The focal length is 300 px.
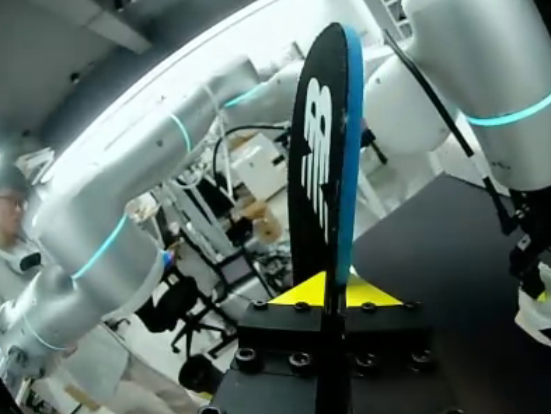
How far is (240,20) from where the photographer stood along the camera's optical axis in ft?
13.272

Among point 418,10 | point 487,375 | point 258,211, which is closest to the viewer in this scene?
point 418,10

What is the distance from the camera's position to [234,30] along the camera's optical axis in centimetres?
412.8

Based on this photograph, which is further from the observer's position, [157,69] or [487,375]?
[157,69]

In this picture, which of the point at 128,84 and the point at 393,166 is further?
the point at 128,84

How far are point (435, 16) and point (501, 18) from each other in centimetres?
4.5

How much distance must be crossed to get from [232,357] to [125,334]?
242.8 centimetres

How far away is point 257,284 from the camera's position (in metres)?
1.949

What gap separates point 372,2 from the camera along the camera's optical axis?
4.001m

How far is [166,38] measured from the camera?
4.079 meters

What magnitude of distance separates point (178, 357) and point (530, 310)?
269.7 centimetres

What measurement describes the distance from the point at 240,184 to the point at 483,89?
4.697 meters

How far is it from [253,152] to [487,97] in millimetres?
3755

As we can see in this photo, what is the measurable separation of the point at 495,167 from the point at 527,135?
0.164 ft

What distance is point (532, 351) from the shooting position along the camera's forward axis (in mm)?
288

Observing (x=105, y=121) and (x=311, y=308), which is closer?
(x=311, y=308)

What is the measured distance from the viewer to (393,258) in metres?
0.684

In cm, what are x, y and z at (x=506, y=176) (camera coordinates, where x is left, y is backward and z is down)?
(-18.6, -18.7, -2.0)

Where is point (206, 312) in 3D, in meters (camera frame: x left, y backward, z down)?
(0.596, -2.331, 0.874)

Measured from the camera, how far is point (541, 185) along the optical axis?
0.537 feet

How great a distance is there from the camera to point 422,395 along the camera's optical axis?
56mm

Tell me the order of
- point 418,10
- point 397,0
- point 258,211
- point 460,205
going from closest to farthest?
point 418,10 < point 460,205 < point 258,211 < point 397,0

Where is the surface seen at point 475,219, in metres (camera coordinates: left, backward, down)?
(-0.462, -0.580, 0.043)
